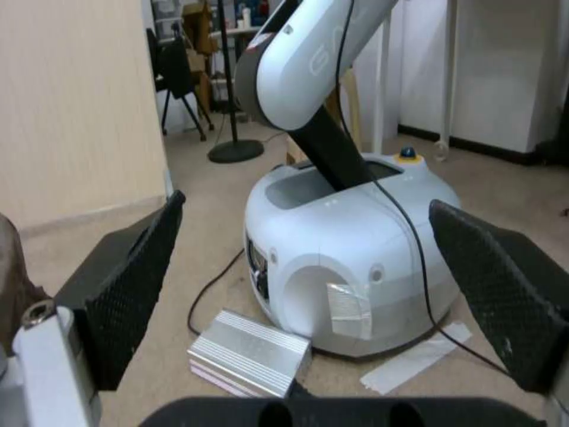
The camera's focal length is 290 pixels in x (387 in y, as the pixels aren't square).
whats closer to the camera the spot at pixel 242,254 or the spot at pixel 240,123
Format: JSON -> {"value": "spot at pixel 242,254"}
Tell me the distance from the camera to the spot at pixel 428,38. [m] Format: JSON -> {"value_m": 1.68}
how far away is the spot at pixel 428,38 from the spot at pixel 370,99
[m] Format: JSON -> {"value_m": 0.41}
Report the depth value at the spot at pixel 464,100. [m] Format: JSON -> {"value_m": 1.58}
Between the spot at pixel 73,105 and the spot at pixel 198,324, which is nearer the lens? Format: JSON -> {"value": "spot at pixel 198,324"}
